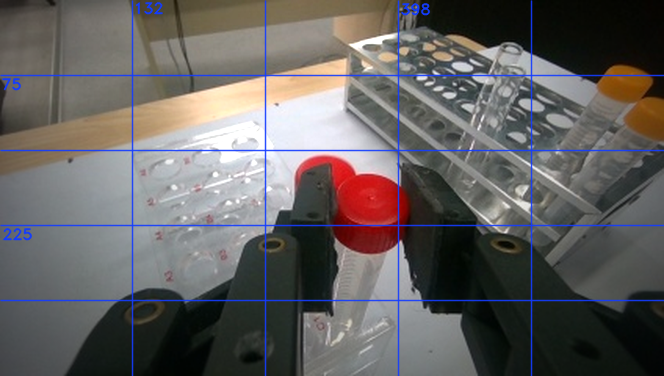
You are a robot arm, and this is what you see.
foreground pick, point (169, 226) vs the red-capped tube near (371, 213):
the red-capped tube near (371, 213)
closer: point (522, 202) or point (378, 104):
point (522, 202)
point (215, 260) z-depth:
15.5 centimetres
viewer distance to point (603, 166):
18.2 centimetres
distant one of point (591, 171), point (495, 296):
point (591, 171)
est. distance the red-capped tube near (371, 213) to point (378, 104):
26.7 centimetres
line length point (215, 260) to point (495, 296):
12.5 centimetres
